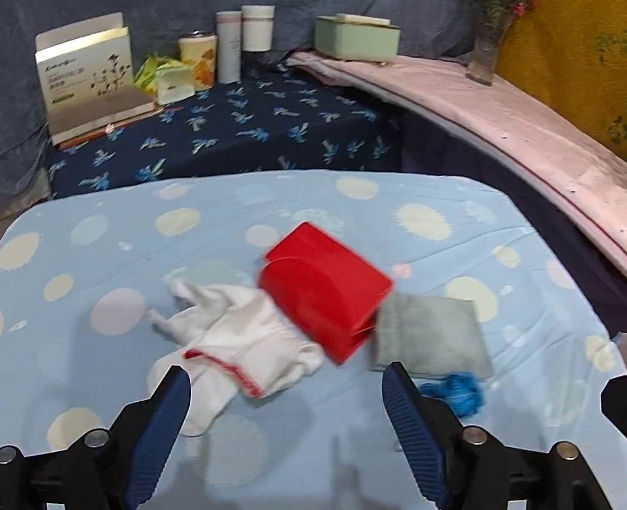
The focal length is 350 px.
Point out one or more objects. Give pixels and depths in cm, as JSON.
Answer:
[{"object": "white glove", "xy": [238, 344], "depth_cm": 20.0}]

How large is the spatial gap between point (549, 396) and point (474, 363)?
8.1 centimetres

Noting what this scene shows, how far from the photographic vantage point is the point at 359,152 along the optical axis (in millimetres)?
721

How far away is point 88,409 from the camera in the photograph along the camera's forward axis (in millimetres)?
177

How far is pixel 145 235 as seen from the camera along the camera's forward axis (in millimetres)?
305

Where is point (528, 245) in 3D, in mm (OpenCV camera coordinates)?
(260, -15, 358)

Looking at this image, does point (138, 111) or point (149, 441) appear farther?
point (138, 111)

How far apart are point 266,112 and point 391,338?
53.7 cm

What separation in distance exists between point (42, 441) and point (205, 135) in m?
0.499

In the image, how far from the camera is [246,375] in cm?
18.2

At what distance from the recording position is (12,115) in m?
0.464

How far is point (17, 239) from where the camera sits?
11.49 inches

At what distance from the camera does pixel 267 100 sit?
68.3cm

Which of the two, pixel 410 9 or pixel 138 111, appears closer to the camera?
pixel 138 111

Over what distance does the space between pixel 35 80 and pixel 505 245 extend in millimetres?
874

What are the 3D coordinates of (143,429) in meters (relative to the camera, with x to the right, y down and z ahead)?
(-0.042, 0.043, 0.070)

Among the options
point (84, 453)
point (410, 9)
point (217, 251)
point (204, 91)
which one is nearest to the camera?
point (84, 453)

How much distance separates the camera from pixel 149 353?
0.215m
